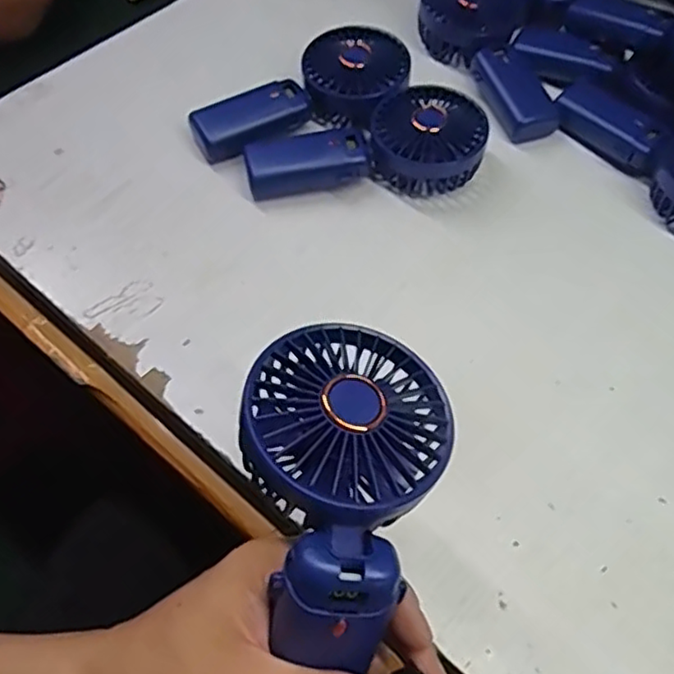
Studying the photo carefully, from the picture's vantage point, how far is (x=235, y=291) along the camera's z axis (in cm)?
45.7

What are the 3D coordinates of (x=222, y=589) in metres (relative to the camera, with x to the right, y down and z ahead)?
(-0.045, 0.099, 0.261)

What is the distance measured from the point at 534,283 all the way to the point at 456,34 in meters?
0.26

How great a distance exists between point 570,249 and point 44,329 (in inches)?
15.32

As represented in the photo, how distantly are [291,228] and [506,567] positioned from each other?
10.74 inches

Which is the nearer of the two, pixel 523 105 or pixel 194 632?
pixel 194 632

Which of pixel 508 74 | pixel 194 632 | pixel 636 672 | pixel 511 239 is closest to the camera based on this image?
pixel 194 632

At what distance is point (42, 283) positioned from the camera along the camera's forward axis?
45.6 centimetres

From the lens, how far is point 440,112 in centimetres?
49.3

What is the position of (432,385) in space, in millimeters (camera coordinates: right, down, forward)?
(41, 21, 283)

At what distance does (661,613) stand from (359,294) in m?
0.26

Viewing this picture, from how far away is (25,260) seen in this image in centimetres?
46.5

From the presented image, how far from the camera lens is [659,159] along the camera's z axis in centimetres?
50.3

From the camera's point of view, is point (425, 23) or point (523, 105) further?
point (425, 23)

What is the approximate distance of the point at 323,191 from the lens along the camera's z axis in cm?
50.2

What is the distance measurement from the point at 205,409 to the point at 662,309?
1.072 ft

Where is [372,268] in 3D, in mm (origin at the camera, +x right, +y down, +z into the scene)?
(25, -49, 470)

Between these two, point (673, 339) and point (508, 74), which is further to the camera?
point (508, 74)

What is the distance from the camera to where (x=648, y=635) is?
1.146ft

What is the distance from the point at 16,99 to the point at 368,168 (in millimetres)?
310

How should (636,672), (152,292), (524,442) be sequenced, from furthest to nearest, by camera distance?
(152,292) > (524,442) > (636,672)

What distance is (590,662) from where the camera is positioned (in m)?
0.34

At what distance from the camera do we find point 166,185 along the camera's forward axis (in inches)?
20.17
